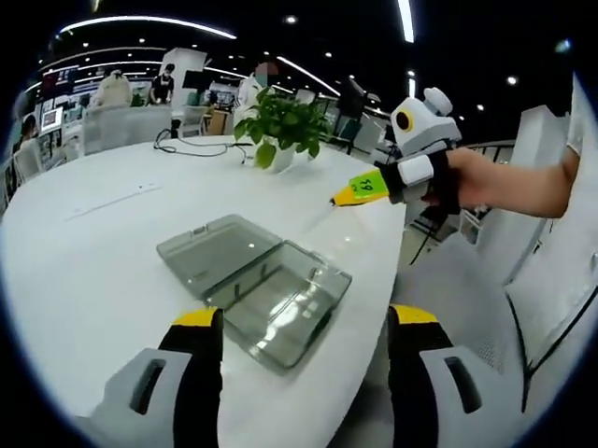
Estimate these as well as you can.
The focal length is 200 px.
How far is the surface at column 345, row 355 from me, looking through this camera? Round it. Reply in plain English.
Answer: I'd estimate 20 cm.
How far from the camera would you say the surface at column 309, row 220 is? Round it. Reply in plain English.
Answer: It's about 46 cm away.
How far is the surface at column 382, row 329 from me, looking through this camera? Round it. Reply in plain English.
Answer: Depth: 25 cm.
Estimate the distance that separates the surface at column 345, row 355 and the surface at column 309, row 220. Round it. Reply in plain English.
Answer: Around 31 cm, point to point.
What is the depth value of the surface at column 403, row 293? Round it. Reply in plain English.
Answer: Depth: 30 cm.
How distant is the surface at column 403, row 293 from the surface at column 141, row 153? Round it. Reply in plain English.
Answer: 99 cm
